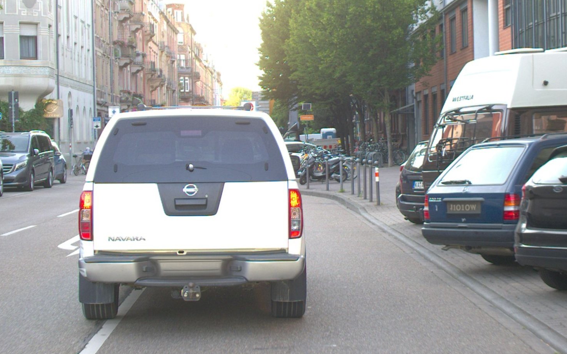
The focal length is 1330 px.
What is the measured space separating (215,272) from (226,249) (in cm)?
19

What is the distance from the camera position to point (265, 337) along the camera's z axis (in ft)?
33.9

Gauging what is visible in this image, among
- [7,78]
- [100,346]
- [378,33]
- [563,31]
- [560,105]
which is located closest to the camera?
[100,346]

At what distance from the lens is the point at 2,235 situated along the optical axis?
21.1m

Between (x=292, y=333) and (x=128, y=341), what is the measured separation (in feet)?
4.23

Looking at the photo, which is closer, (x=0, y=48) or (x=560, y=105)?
(x=560, y=105)

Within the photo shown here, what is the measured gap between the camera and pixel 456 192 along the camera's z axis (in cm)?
1440

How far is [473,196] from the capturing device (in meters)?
14.1

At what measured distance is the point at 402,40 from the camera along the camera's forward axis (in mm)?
56251

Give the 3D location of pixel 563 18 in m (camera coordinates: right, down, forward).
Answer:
(7.67, -4.32, 36.38)

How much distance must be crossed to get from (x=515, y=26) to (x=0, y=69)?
84.8ft

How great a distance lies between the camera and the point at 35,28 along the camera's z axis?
207 ft

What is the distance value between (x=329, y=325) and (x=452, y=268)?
192 inches

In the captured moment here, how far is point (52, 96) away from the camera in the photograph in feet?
213

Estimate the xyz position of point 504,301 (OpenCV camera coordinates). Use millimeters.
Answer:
(2033, 1137, 12242)

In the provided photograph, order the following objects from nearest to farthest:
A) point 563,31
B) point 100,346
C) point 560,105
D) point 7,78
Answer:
point 100,346, point 560,105, point 563,31, point 7,78

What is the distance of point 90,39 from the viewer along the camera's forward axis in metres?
79.7

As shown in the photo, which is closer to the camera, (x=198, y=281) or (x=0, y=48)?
(x=198, y=281)

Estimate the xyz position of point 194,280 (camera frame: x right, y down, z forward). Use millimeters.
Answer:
(-657, 759, 9825)

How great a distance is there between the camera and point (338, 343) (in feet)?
32.8

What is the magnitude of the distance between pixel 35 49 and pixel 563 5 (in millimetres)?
33688

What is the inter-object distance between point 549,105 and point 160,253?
823 cm

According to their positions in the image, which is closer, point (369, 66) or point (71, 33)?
point (369, 66)
